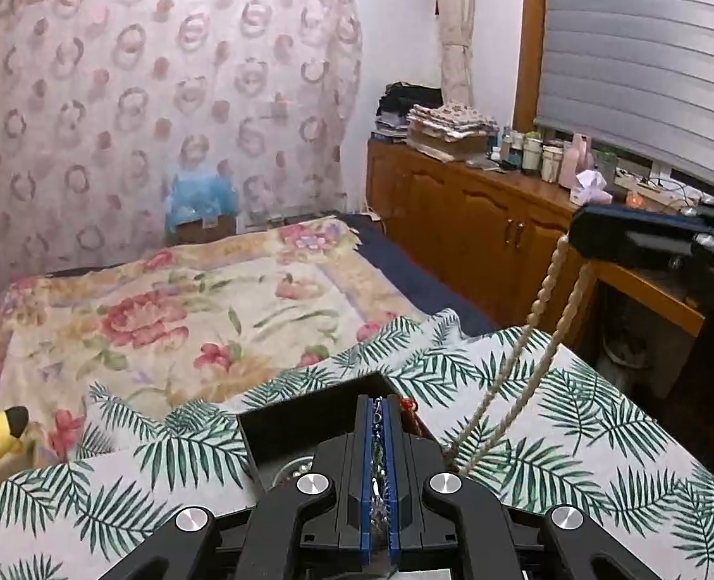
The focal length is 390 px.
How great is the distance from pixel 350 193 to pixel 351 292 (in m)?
1.338

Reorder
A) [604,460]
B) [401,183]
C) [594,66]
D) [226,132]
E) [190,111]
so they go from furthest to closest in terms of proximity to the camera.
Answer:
[401,183]
[226,132]
[190,111]
[594,66]
[604,460]

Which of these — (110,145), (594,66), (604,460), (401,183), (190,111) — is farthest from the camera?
(401,183)

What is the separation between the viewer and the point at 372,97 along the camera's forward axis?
2.079 m

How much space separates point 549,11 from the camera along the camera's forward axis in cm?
138.8

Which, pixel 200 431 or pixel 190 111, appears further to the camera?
pixel 190 111

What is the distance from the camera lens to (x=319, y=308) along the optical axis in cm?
102.5

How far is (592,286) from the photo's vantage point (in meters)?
1.158

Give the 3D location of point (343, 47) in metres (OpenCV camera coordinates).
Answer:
(-0.092, -1.330, 1.835)

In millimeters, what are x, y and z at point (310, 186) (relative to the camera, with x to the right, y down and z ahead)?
(-264, -577, 2121)

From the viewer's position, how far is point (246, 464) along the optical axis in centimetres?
30.1

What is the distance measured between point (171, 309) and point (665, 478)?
1123 mm

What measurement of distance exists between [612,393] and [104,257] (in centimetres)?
214.4

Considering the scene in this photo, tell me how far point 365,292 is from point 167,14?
5.434 feet

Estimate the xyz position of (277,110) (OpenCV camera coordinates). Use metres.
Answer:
(-0.424, -0.943, 1.864)

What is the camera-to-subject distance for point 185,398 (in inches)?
27.73

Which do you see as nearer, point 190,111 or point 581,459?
point 581,459

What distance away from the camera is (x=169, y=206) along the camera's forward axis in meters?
1.827

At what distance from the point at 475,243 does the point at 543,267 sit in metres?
0.370

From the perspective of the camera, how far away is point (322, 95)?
1917 millimetres

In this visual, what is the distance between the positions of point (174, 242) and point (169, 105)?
689 millimetres

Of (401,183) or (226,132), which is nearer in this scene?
(226,132)

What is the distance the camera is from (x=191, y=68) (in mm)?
1562
